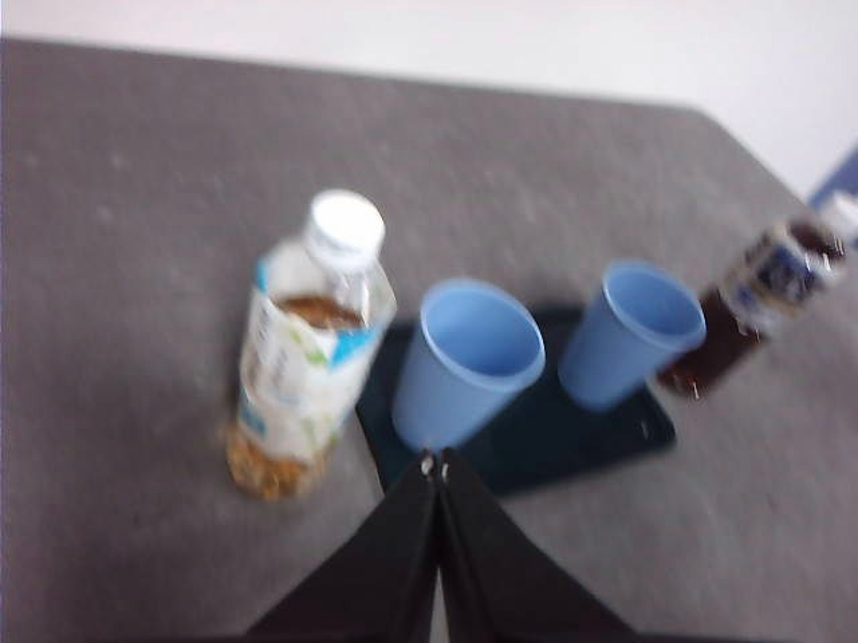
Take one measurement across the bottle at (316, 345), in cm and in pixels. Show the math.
Physical size ≈ 6.2 cm
Opposite edges: (245, 333), (373, 356)
Size in pixels = √((373 - 245)² + (356 - 333)²) = 130 px
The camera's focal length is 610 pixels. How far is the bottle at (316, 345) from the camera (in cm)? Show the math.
Depth = focal length × physical size / size in pixels = 610 × 6.2 / 130 = 29.1 cm
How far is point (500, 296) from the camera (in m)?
0.409
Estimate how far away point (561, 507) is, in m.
0.445
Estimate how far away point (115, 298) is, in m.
0.437
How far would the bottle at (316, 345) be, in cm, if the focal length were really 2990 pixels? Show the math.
Depth = focal length × physical size / size in pixels = 2990 × 6.2 / 130 = 142.6 cm
